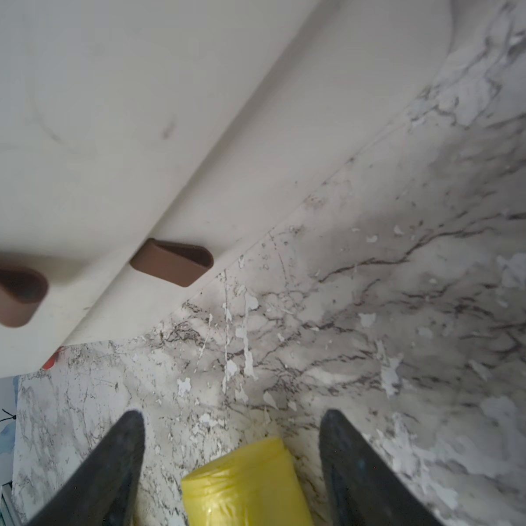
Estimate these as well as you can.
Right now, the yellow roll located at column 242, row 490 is 0.041 meters from the gripper tips.
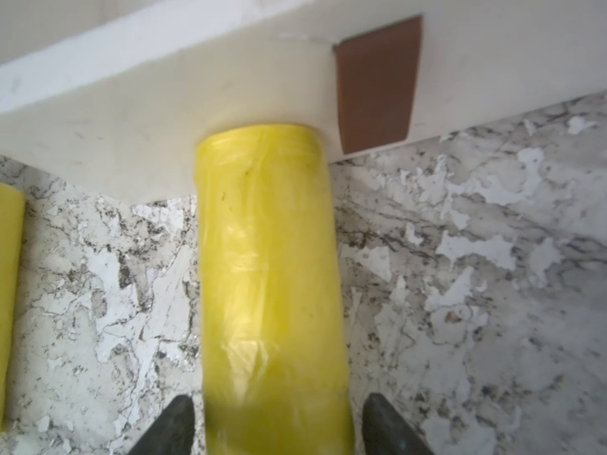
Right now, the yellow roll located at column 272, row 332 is 0.030 meters from the gripper tips.
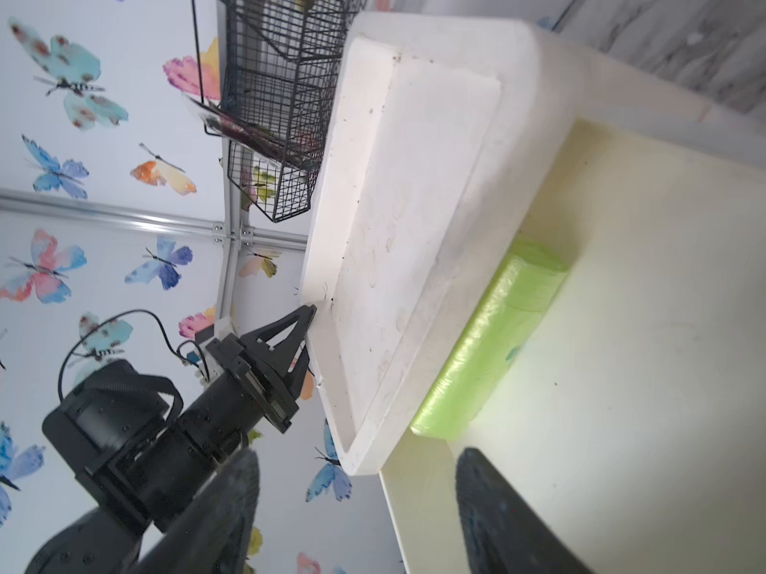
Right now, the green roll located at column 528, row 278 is 0.126 meters from the gripper tips.
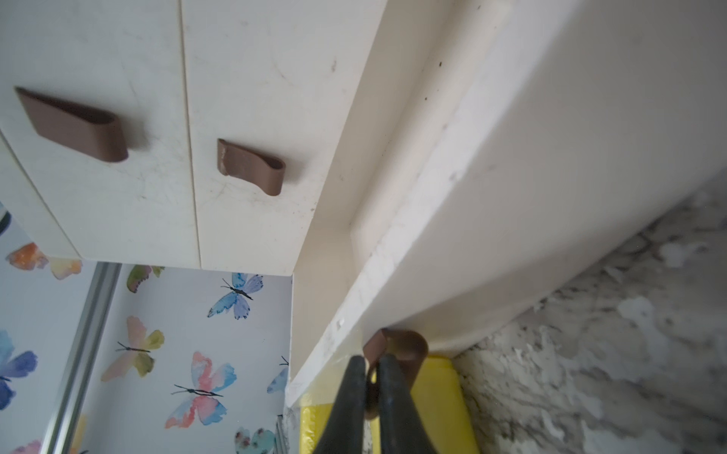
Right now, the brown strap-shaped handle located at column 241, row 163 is 0.121 meters from the gripper tips.
